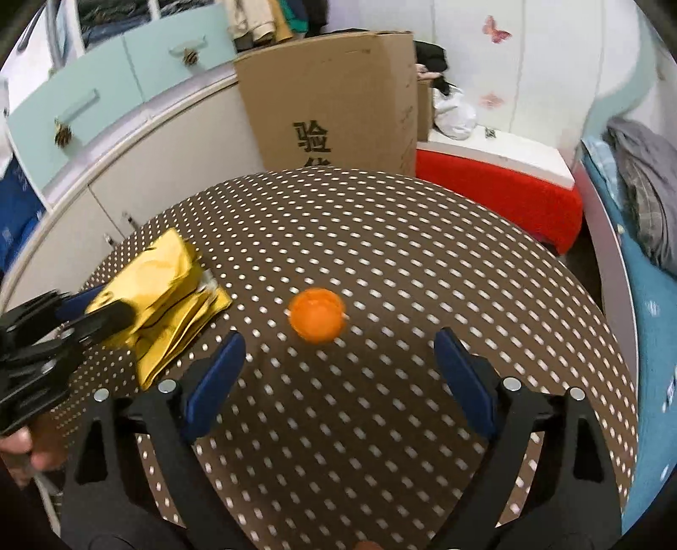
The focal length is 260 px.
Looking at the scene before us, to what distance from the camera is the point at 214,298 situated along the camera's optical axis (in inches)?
6.22

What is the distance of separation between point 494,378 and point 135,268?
198 mm

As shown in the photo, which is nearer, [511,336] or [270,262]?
[511,336]

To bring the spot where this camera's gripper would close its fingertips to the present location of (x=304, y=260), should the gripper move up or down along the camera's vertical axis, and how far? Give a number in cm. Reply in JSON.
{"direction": "up", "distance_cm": 3.6}

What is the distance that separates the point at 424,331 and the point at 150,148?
67.8 centimetres

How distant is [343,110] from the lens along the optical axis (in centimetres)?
56.4

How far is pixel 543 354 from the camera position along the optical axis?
4.30 inches

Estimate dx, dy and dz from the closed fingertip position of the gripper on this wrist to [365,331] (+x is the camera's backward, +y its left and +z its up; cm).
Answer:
(-1.1, -1.3, -0.3)

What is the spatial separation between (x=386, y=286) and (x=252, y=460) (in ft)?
0.42

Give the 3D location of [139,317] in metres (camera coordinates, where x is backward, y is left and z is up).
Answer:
(-0.122, 0.122, -0.034)

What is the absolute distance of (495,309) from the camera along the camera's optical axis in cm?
13.4

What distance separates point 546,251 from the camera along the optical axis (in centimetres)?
15.2

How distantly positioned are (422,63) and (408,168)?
44.7 centimetres

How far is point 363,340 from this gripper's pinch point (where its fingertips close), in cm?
1.6

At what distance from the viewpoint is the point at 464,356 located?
0.278 feet

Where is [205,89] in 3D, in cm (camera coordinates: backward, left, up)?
(-58.1, 40.5, 51.4)

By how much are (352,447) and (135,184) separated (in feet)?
2.19

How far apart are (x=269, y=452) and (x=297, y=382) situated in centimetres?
4.3

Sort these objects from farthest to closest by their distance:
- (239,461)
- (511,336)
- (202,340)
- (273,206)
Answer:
(273,206) → (202,340) → (511,336) → (239,461)

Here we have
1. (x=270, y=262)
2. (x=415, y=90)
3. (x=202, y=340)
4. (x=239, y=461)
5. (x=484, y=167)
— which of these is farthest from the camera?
(x=484, y=167)

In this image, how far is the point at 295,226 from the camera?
20.4 cm

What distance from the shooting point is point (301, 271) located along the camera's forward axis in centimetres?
17.6

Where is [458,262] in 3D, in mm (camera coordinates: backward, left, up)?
(-160, -78, -1)

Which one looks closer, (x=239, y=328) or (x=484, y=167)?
(x=239, y=328)

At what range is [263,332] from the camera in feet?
0.48

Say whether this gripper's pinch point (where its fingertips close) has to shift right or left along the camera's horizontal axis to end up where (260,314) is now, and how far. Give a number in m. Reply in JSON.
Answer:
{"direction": "left", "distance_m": 0.051}

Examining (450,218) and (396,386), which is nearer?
(396,386)
